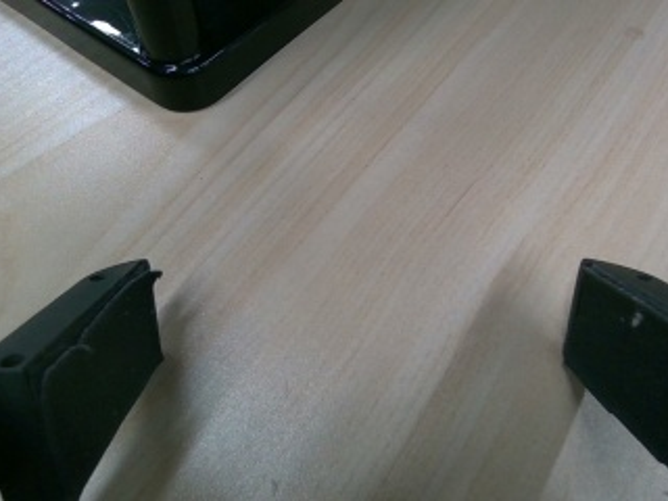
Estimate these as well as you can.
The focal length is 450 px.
Find the distance between the point at (149, 406) and the camera. Measure in cm. Return JSON.
Answer:
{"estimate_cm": 9.3}
Find the distance between the point at (159, 337) and the camera. Measure in cm. Return JSON.
Answer:
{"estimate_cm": 9.7}
Find the distance between the point at (368, 142) and the camera. Measure in cm. Return JSON.
Answer:
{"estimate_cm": 12.7}
Find the distance between the point at (136, 228) and the camera. Measure in cm. Return JSON.
Answer:
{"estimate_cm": 11.3}
Find the distance between the point at (341, 378) and the camera. Measure in cm. Return JSON.
Answer:
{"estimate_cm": 9.8}
Find the distance between the point at (518, 111) and the camera. Measure in cm. Return JSON.
Answer:
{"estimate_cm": 13.5}
Straight-line distance, the point at (518, 111) to the point at (341, 378)? Measure in cm. Return JSON.
Answer:
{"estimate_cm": 9.4}
depth from camera for the point at (55, 128)
Measure in cm. Return JSON.
Answer:
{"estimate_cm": 12.6}
